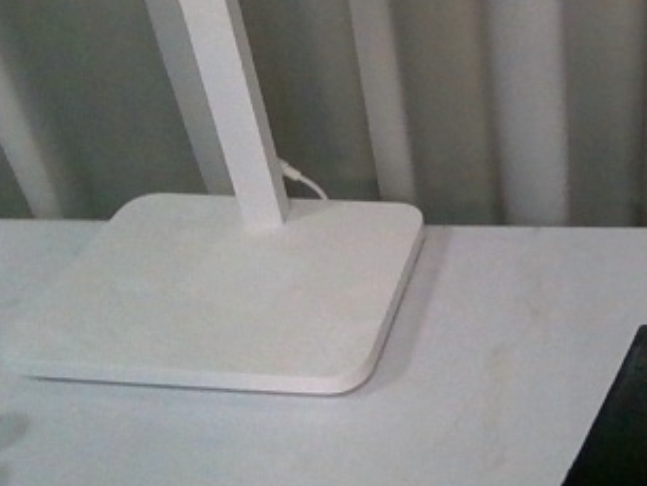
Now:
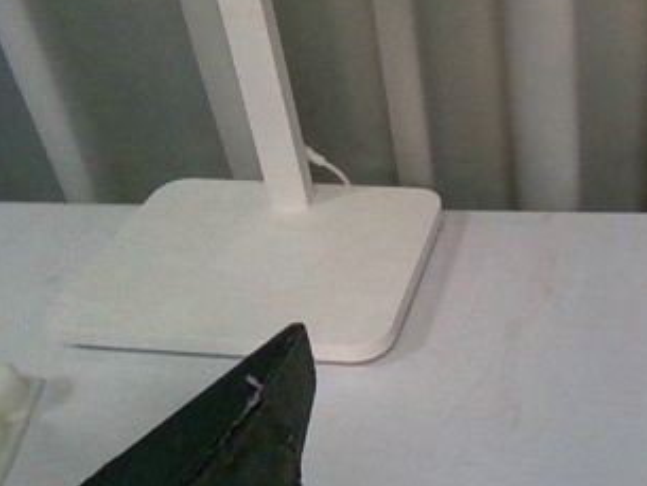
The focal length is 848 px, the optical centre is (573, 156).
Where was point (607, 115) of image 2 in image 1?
[597, 125]
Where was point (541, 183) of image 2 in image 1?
[529, 194]
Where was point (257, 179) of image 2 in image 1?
[229, 194]
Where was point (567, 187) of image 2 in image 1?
[556, 199]
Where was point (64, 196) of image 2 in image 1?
[29, 210]
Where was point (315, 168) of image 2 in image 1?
[289, 182]
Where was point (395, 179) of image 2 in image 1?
[375, 190]
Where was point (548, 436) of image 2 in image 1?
[535, 474]
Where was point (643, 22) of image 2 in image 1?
[634, 28]
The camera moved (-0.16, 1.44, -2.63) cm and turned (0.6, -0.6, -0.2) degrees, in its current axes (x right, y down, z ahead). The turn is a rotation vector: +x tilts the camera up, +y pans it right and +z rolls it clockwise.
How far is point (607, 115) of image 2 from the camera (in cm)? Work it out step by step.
In image 1: (597, 125)
Lens distortion: small
With the camera's turn undone = (597, 125) rotated by (-0.6, 0.6, 0.2) degrees = (606, 134)
Parallax in y = 134 - 115 = 19 px
Pixels from centre = 134 - 156 = -22 px
Depth = (focal length × move down - pixels from centre × move ahead) / parallax = (848 × 1.44 - (-22) × (-2.63)) / 19 = (1221.12 - 57.86) / 19 = 1163.26 / 19 = 61.2 cm
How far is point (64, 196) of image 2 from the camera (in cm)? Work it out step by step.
In image 1: (29, 210)
Lens distortion: too large to triangulate
Estimated depth ≈ 66.2 cm
